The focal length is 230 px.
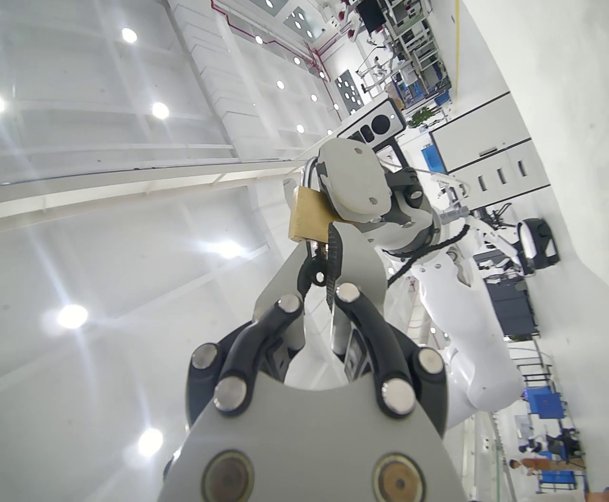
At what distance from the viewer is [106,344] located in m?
1.89

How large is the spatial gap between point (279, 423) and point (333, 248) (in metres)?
0.08

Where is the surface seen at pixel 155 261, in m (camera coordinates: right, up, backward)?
(-1.713, -0.257, -2.444)

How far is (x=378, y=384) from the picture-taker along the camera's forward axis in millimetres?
66

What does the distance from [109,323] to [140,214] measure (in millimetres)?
1184

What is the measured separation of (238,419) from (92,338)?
8.965ft

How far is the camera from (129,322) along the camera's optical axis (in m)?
2.07

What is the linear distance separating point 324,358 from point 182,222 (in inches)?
119.09

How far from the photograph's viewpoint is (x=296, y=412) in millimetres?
60

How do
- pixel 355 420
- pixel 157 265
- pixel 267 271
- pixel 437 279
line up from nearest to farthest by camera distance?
pixel 355 420 < pixel 437 279 < pixel 157 265 < pixel 267 271

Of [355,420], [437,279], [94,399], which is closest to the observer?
[355,420]

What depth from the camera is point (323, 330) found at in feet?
11.88

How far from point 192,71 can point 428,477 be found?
210.92 inches

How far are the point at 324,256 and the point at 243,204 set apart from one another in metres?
3.62

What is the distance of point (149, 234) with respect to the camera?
248.2cm

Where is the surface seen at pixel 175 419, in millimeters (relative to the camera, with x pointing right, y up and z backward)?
(-1291, -1744, -2015)

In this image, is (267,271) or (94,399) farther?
(267,271)

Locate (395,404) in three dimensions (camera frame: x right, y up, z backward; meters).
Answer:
(0.024, -0.046, -0.060)

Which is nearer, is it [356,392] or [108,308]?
[356,392]

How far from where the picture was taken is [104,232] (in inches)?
85.65

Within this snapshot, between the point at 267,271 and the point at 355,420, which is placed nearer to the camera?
the point at 355,420

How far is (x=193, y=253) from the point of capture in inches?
109.40

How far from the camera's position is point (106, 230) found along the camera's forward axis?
86.29 inches
